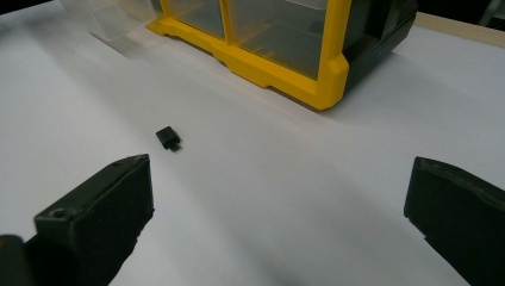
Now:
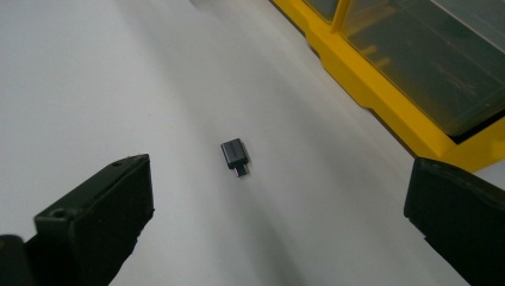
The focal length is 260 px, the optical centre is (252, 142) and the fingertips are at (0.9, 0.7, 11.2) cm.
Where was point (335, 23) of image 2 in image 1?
[227, 37]
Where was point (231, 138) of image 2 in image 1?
[163, 127]
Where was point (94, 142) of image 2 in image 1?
[50, 159]
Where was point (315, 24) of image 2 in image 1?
[215, 43]
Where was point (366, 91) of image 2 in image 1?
[262, 74]
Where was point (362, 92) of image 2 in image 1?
[260, 76]
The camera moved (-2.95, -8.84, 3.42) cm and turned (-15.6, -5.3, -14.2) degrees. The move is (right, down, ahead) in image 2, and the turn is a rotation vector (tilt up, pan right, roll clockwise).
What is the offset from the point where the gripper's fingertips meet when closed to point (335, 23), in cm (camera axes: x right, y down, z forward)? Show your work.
Match in image 1: (227, 37)
Lens distortion: small
With the camera's turn undone = (227, 37) rotated by (15.6, 5.3, 14.2) degrees = (290, -58)
Disparity in y = -58 - 23 = -81 px
Pixels from centre = -58 - 142 = -200 px
Depth = (focal length * move down - pixels from centre * move ahead) / disparity = (260 * (-8.84) - (-200) * 3.42) / (-81) = (-2298.4 - (-684)) / (-81) = -1614.4 / (-81) = 19.9 cm
Right of the camera ~ 6.5 cm
Down from the camera ~ -9.3 cm
From the fingertips = (right, down, depth) - fingertips = (6.5, -9.3, 19.9) - (0.9, 0.7, 11.2) = (5.6, -10.0, 8.7) cm
Would closing now pinch that exact spot? no
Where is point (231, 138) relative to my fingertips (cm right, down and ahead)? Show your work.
Match in image 1: (163, 127)
Lens distortion: small
With the camera's turn undone = (163, 127) rotated by (15.6, 5.3, 14.2) degrees = (200, 35)
Disparity in y = 35 - 138 = -103 px
Pixels from centre = 35 - 142 = -107 px
Depth = (focal length * move down - pixels from centre * move ahead) / disparity = (260 * (-8.84) - (-107) * 3.42) / (-103) = (-2298.4 - (-365.94)) / (-103) = -1932.46 / (-103) = 18.8 cm
Right of the camera = (x - centre x) * depth / focal length = (231 - 252) * 18.8 / 260 = -1.5 cm
Down from the camera = (y - centre y) * depth / focal length = (138 - 142) * 18.8 / 260 = -0.3 cm
From the fingertips = (right, down, depth) - fingertips = (-1.5, -0.3, 18.8) - (0.9, 0.7, 11.2) = (-2.4, -1.0, 7.6) cm
Would closing now pinch that exact spot? no
